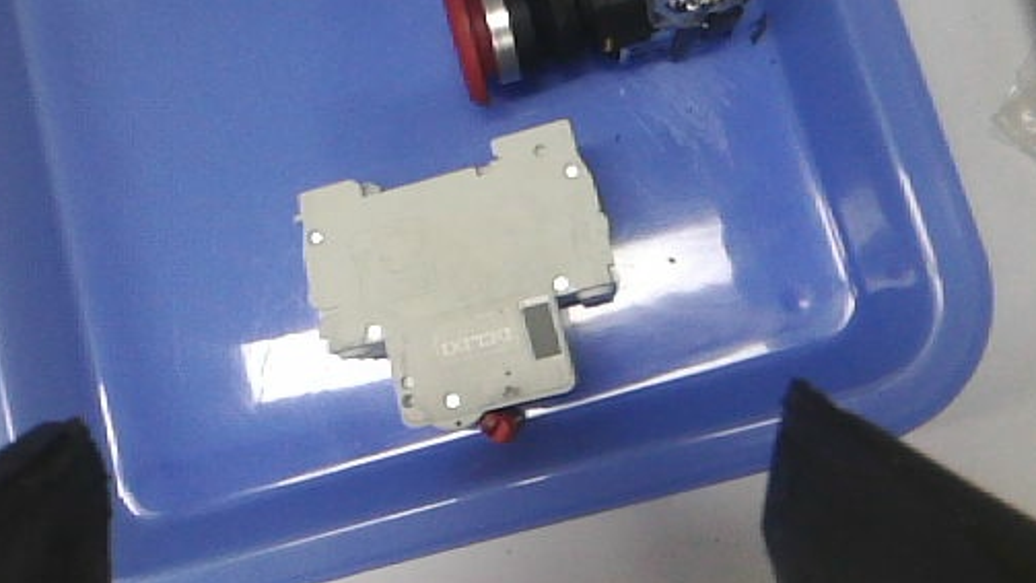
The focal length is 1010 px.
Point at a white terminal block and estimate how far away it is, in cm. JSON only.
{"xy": [447, 275], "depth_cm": 25.4}
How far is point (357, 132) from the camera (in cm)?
29.9
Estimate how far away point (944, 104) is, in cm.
27.8
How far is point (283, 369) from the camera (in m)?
0.295
